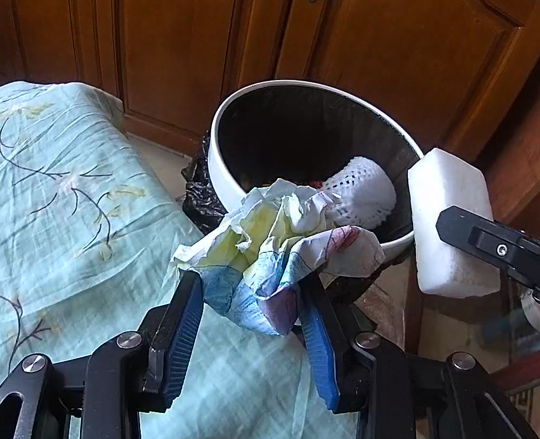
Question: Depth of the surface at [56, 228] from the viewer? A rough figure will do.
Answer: approximately 8 inches

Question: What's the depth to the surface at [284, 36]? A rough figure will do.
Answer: approximately 21 inches

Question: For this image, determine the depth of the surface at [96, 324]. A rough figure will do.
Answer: approximately 7 inches

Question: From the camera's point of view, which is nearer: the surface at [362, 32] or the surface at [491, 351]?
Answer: the surface at [362, 32]

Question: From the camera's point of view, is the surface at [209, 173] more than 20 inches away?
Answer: no

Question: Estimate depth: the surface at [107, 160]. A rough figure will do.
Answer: approximately 9 inches

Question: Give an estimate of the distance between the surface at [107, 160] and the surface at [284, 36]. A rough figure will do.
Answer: approximately 17 inches

